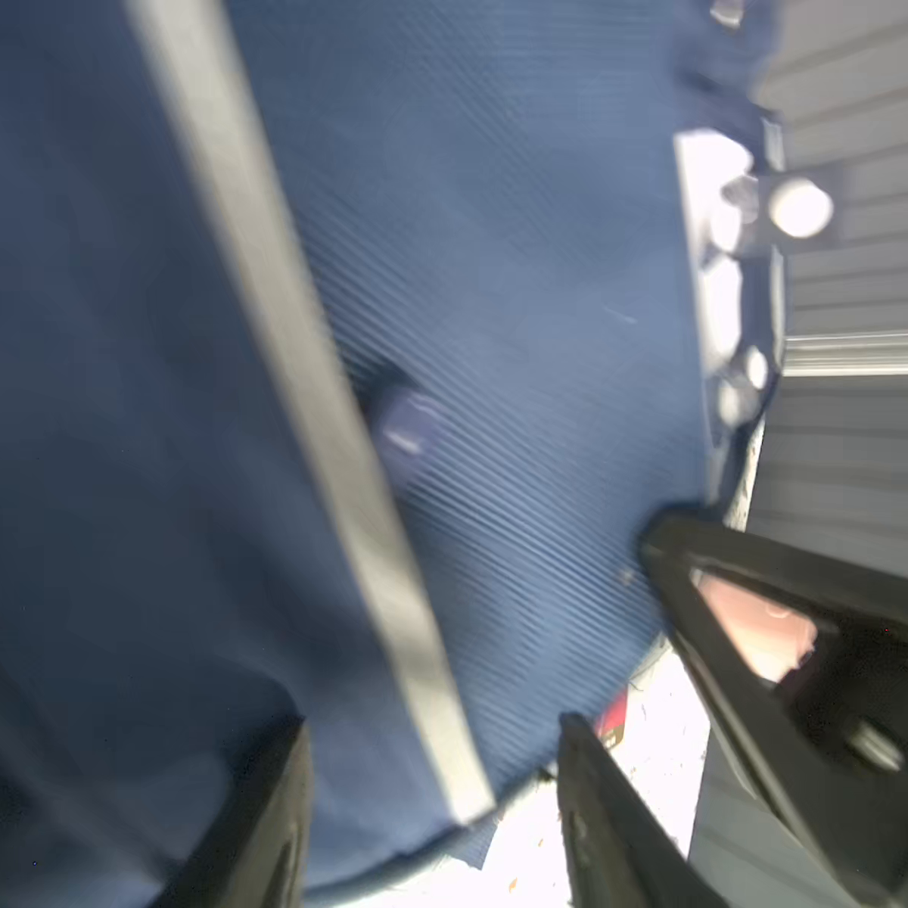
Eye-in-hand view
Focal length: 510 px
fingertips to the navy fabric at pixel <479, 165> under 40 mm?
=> nope
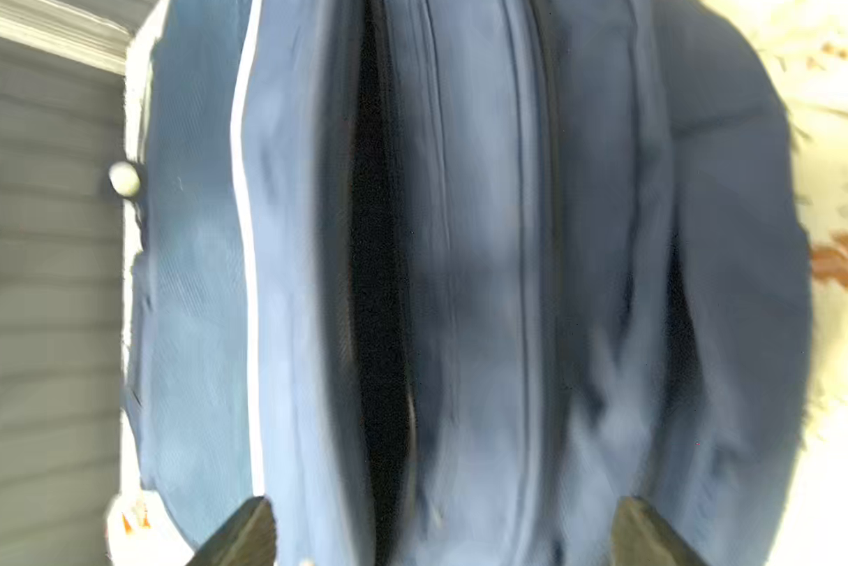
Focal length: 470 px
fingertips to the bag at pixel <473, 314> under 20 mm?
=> nope
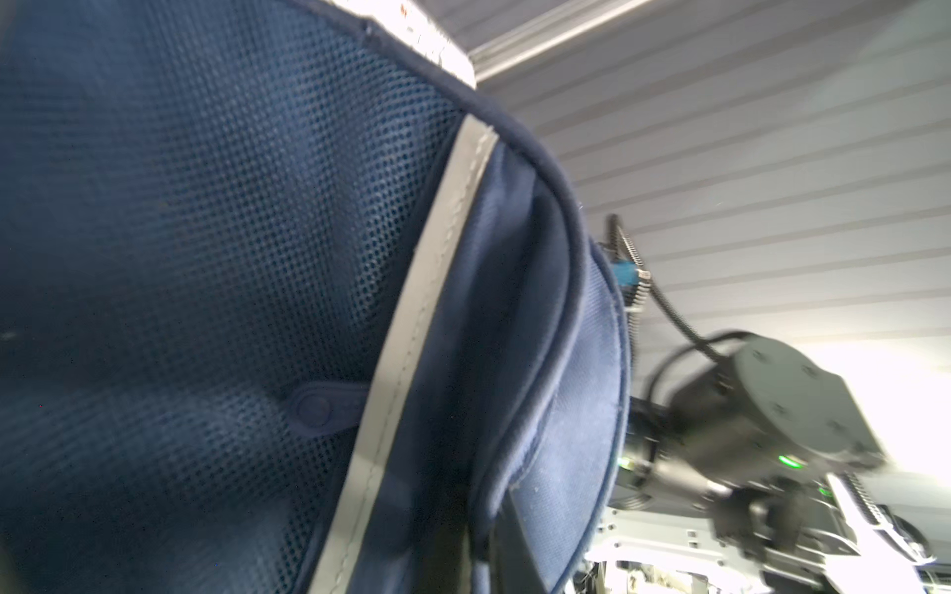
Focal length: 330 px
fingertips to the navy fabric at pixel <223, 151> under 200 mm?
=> yep
